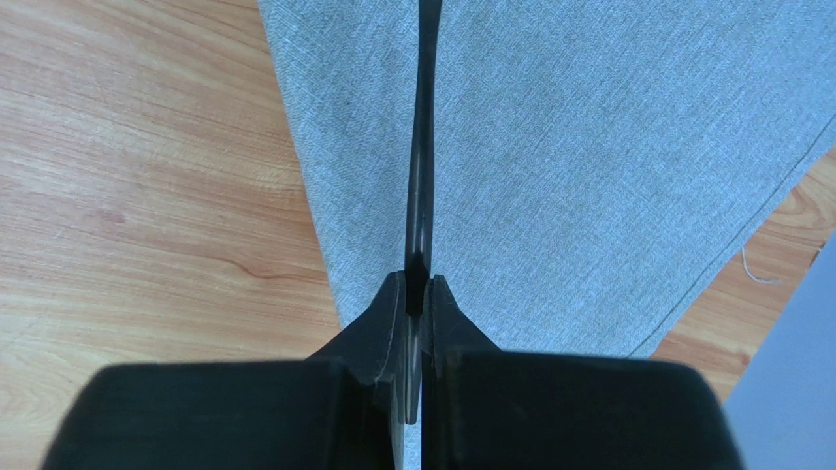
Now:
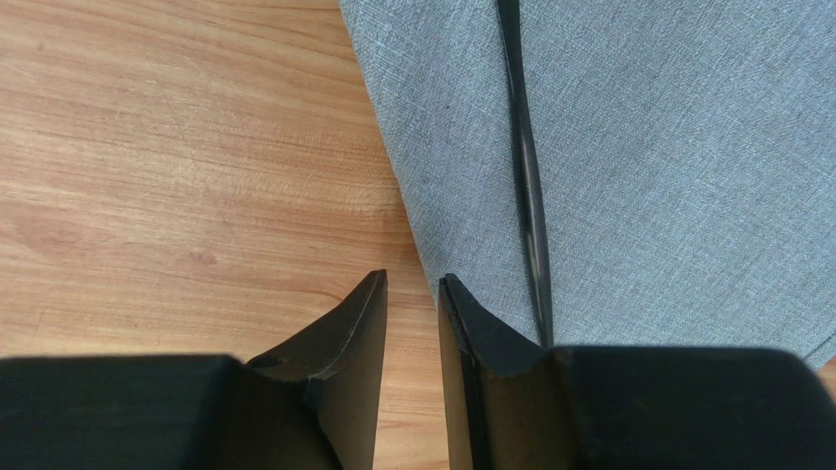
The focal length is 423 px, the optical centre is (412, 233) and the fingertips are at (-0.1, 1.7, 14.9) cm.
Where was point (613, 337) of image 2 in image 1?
[480, 322]
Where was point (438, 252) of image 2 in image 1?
[327, 229]
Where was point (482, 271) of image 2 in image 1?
[374, 257]
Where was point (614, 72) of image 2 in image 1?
[487, 95]
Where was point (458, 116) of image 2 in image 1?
[358, 113]
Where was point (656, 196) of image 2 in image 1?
[519, 203]
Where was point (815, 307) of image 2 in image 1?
[639, 309]
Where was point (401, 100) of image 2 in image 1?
[302, 90]
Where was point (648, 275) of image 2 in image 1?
[512, 270]
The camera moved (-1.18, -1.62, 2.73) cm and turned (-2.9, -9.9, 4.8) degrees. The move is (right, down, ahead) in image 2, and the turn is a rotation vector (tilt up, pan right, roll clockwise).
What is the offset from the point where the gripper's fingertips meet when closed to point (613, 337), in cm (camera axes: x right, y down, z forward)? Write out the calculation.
Match in image 1: (480, 322)
Lens distortion: small
With the camera's turn undone = (480, 322) rotated by (2.9, 9.9, -4.8) degrees = (564, 294)
Disparity in x = 564 - 613 = -49 px
Pixels from centre = 564 - 412 = 152 px
Depth = (focal length * move right - pixels from centre * move ahead) / disparity = (423 * (-1.18) - 152 * 2.73) / (-49) = (-499.14 - 414.96) / (-49) = -914.1 / (-49) = 18.7 cm
Right of the camera = (x - centre x) * depth / focal length = (613 - 412) * 18.7 / 423 = 8.9 cm
Down from the camera = (y - centre y) * depth / focal length = (337 - 233) * 18.7 / 423 = 4.6 cm
Offset = (right, down, depth) - fingertips = (8.9, 4.6, 18.7) - (-0.1, 1.7, 14.9) = (9.0, 2.9, 3.8) cm
Would closing now pinch that exact spot? no
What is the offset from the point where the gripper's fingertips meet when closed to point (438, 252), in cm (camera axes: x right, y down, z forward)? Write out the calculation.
Match in image 1: (327, 229)
Lens distortion: small
With the camera's turn undone = (327, 229) rotated by (2.9, 9.9, -4.8) degrees = (400, 212)
Disparity in y = 212 - 252 = -40 px
Pixels from centre = 212 - 233 = -21 px
Depth = (focal length * move down - pixels from centre * move ahead) / disparity = (423 * (-1.62) - (-21) * 2.73) / (-40) = (-685.26 - (-57.33)) / (-40) = -627.93 / (-40) = 15.7 cm
Right of the camera = (x - centre x) * depth / focal length = (438 - 412) * 15.7 / 423 = 1.0 cm
Down from the camera = (y - centre y) * depth / focal length = (252 - 233) * 15.7 / 423 = 0.7 cm
Offset = (right, down, depth) - fingertips = (1.0, 0.7, 15.7) - (-0.1, 1.7, 14.9) = (1.1, -1.0, 0.8) cm
Would closing now pinch that exact spot? maybe
